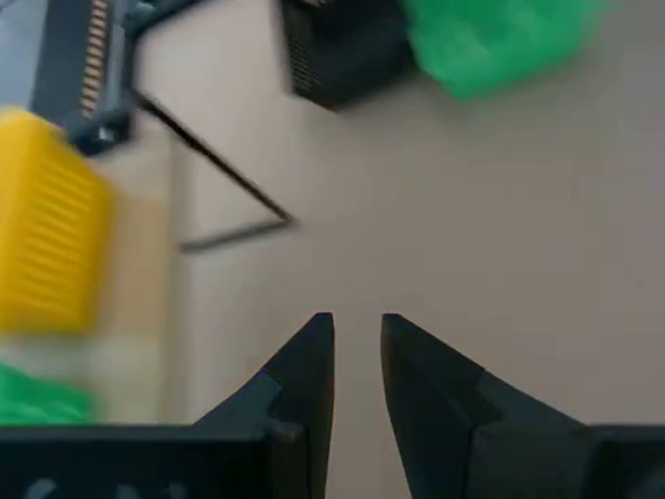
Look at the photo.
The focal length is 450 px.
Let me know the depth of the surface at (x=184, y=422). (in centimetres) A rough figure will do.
40 cm
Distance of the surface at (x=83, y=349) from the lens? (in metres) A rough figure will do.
0.47 m
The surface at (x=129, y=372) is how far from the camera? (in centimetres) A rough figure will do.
44 cm
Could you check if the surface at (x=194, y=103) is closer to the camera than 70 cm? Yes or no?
Yes
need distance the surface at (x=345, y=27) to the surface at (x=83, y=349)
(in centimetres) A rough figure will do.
44 cm
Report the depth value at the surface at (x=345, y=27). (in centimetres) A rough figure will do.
45 cm
